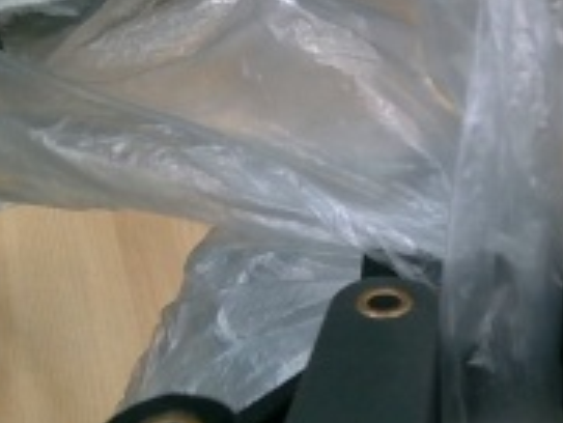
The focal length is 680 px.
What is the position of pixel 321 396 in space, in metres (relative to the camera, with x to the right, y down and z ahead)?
(0.004, 0.016, 0.061)

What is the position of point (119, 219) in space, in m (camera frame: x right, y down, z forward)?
(-0.098, 0.004, 0.454)

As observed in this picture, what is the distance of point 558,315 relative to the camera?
0.256 ft

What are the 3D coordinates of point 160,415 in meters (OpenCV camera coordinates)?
(-0.010, 0.017, 0.063)

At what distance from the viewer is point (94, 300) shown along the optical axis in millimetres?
415

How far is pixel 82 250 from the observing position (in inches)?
17.31

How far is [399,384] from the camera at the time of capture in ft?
0.20

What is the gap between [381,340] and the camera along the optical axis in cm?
6.7

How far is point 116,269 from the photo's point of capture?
16.84 inches

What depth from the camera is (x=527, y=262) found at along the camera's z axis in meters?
0.08

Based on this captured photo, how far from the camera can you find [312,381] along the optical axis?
6.3 centimetres

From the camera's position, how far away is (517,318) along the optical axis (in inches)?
3.12
